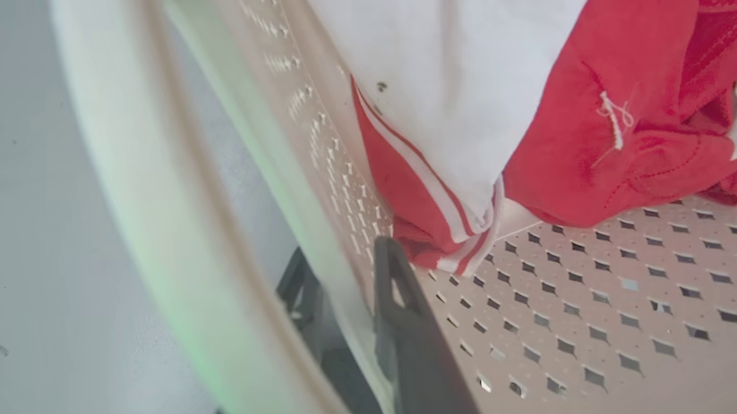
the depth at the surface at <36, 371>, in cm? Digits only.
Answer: 38.5
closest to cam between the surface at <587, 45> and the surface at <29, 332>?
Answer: surface at <587, 45>
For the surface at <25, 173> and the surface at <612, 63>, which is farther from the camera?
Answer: surface at <25, 173>
